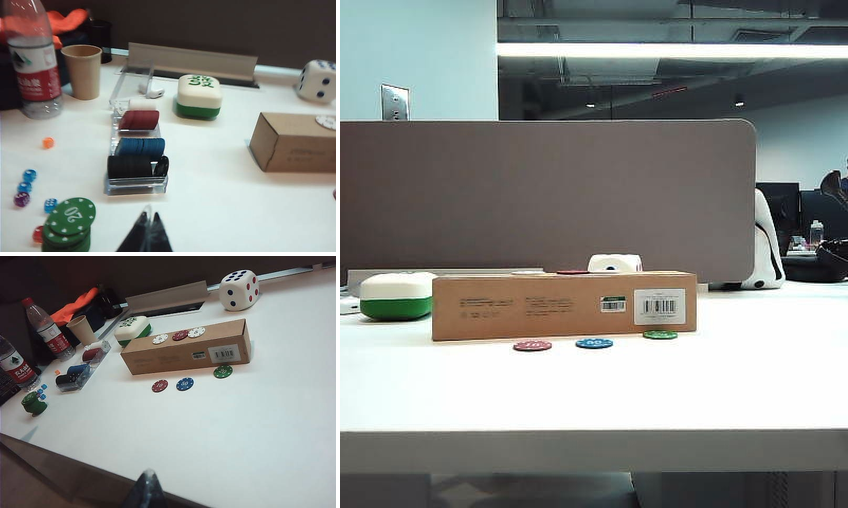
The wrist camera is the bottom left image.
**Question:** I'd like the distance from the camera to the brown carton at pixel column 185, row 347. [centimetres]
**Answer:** 50.2

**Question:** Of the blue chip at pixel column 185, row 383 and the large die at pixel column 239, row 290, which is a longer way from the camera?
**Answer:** large die

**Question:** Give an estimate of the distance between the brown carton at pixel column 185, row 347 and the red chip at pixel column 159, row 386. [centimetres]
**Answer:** 10.3

